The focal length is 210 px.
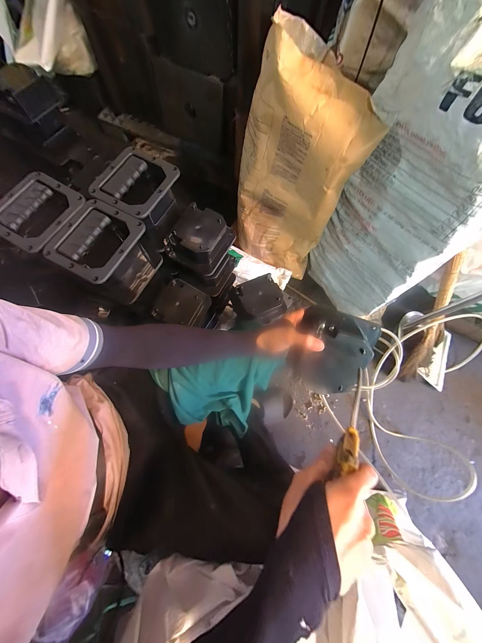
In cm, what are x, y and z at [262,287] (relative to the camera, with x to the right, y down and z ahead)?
(5.8, -9.4, 58.5)

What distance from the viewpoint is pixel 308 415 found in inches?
32.39

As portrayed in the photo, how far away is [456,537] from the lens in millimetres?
749

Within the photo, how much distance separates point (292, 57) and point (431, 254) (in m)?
0.55

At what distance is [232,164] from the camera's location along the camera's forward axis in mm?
1051

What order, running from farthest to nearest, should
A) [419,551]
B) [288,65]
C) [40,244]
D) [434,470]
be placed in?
[434,470] → [288,65] → [40,244] → [419,551]

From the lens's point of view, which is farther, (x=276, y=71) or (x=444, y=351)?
(x=444, y=351)

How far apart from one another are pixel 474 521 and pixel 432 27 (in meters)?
1.38

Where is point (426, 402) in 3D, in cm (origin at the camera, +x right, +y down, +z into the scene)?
(79.0, 34.3, 90.3)

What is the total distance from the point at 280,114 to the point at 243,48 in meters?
0.49

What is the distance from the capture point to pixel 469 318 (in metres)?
0.93

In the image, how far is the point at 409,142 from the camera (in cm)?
45.8

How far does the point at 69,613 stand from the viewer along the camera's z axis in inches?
20.78

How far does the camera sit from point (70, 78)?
104.4 cm

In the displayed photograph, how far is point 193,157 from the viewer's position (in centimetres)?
103.7

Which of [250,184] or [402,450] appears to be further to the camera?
[402,450]

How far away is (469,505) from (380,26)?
1503 millimetres

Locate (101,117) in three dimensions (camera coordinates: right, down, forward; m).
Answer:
(-0.755, -1.101, 1.144)

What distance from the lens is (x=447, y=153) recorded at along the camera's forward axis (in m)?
0.40

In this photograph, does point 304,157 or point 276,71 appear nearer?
point 276,71

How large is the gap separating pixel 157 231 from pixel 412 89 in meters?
0.58

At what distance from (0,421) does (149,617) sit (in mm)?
382

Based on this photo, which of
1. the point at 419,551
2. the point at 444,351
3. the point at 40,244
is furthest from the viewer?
the point at 444,351
